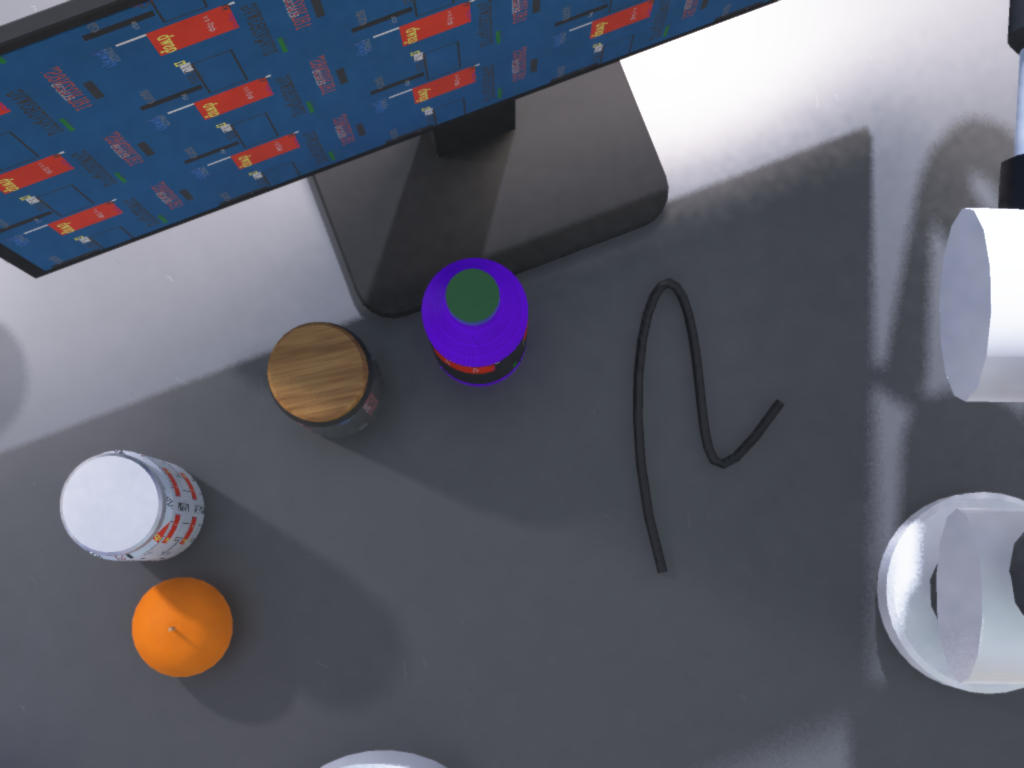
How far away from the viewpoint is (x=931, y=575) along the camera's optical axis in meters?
1.056

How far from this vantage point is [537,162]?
3.643 feet

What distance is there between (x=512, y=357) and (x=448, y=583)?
16.7 centimetres

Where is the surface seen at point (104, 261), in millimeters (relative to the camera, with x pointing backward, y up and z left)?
(-1114, 82, 272)

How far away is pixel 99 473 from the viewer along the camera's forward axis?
0.972 meters

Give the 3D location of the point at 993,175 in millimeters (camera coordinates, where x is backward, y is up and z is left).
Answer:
(-1119, 140, -323)

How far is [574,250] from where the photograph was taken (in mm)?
1106

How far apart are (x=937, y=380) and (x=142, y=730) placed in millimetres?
568

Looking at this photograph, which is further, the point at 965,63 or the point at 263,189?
the point at 965,63

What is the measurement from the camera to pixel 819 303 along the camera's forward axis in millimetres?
1110

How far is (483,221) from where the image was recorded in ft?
3.629

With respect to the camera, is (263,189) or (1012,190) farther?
(263,189)

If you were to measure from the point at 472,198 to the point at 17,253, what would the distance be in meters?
0.311

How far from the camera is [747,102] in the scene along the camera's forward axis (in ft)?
3.691

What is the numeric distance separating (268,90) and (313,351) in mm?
216

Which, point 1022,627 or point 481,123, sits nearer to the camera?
point 1022,627

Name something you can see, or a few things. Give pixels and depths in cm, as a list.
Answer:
- jar (325, 379): 99.4 cm

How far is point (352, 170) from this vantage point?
3.641ft
